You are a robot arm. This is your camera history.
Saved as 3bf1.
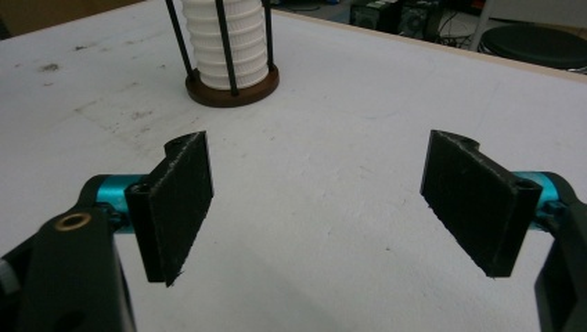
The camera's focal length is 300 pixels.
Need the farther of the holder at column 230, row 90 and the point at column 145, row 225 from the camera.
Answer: The holder at column 230, row 90
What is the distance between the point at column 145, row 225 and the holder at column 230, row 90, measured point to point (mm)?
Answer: Roughly 264 millimetres
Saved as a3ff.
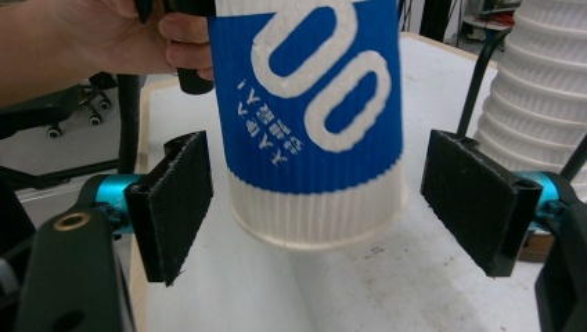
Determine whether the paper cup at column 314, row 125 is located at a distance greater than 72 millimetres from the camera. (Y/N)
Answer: Y
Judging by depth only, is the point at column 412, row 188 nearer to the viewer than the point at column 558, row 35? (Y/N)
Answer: N
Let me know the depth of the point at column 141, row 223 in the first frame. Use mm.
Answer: Roughly 70 millimetres
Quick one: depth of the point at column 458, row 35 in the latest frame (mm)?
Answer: Roughly 2454 millimetres
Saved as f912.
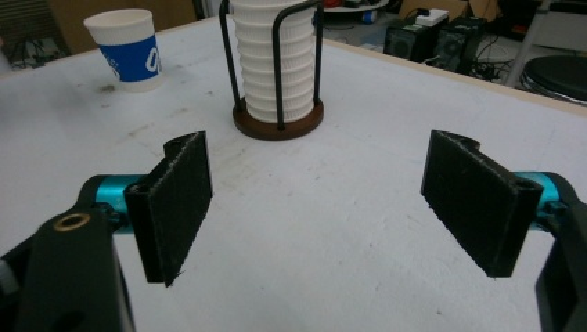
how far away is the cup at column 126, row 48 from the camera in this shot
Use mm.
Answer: Roughly 378 millimetres
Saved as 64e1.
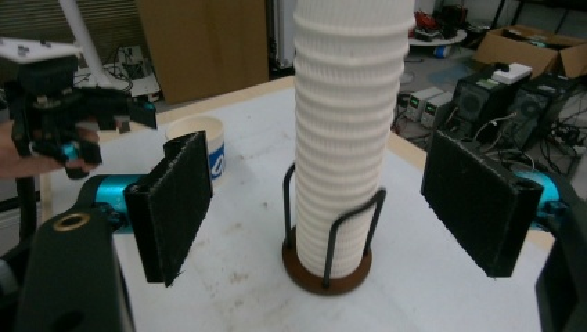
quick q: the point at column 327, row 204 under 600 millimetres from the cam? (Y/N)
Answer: Y
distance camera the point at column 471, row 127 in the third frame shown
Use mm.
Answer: Roughly 330 millimetres
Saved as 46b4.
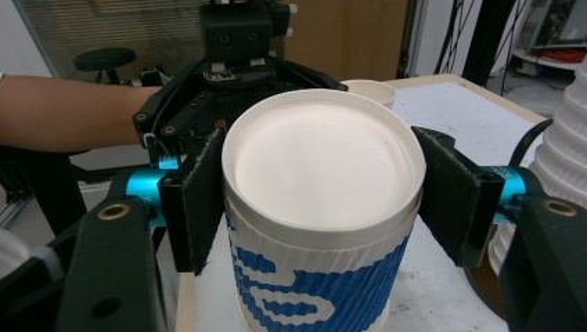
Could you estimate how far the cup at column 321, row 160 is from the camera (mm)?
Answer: Roughly 90 millimetres
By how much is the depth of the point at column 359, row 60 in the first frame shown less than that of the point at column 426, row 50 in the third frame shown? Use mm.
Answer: 1169 millimetres
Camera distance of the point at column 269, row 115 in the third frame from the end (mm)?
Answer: Roughly 320 millimetres
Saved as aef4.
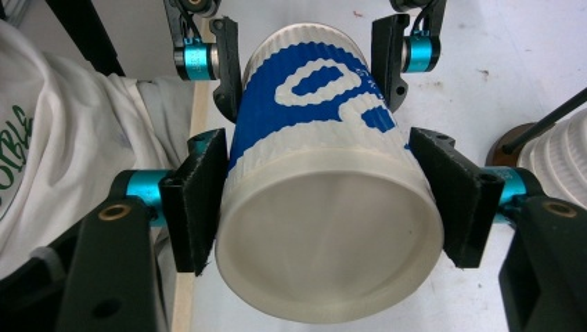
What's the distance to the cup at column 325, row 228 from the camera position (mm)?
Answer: Roughly 75 millimetres
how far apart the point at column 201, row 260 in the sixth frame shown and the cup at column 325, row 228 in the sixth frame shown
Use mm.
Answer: Roughly 36 millimetres
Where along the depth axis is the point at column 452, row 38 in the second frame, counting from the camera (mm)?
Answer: Roughly 2340 millimetres
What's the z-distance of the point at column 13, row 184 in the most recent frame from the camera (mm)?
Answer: Roughly 235 millimetres
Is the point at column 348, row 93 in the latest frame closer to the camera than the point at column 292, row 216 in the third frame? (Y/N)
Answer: Y
